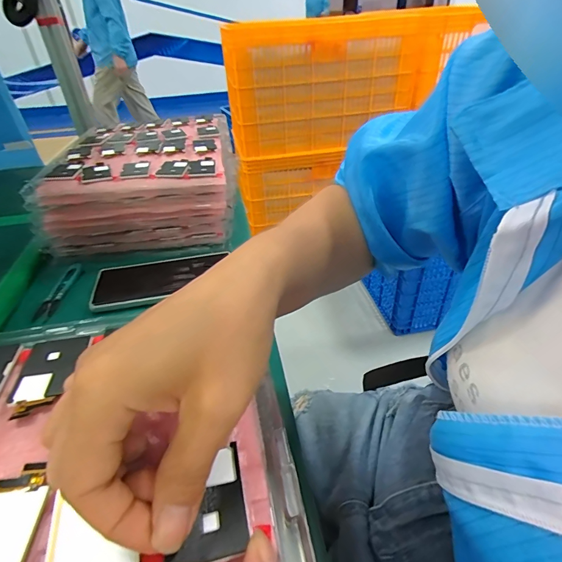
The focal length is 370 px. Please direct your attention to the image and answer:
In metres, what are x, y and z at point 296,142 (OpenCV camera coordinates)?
(0.056, -0.499, 1.327)

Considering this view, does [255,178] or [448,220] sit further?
[255,178]

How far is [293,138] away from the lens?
1318 millimetres

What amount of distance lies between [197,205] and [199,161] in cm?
7.0

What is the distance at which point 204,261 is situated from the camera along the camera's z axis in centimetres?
48.9

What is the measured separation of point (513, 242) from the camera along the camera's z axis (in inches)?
6.12

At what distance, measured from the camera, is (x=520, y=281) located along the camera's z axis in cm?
16.3

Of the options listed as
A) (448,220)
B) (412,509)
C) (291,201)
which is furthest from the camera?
(291,201)

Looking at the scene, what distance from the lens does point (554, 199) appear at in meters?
0.147

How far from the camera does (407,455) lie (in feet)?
1.049

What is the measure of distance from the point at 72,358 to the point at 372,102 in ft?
4.438

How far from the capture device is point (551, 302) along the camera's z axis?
16.3 centimetres

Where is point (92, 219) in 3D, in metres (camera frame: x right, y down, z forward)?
(-0.240, -0.078, 0.469)

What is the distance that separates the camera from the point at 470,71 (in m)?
0.212

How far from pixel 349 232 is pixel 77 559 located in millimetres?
238

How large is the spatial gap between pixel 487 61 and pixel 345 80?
118.6cm

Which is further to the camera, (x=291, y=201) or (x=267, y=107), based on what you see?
(x=291, y=201)

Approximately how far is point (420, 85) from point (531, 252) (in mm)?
1372

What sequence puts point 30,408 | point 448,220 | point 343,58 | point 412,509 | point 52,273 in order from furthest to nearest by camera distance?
point 343,58 > point 52,273 > point 412,509 > point 448,220 > point 30,408

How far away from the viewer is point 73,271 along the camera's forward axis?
1.507 feet

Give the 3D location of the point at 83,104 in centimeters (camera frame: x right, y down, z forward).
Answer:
(-60.4, -54.1, 112.5)

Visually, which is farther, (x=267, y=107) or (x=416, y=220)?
(x=267, y=107)

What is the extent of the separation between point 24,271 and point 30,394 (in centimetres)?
31.3
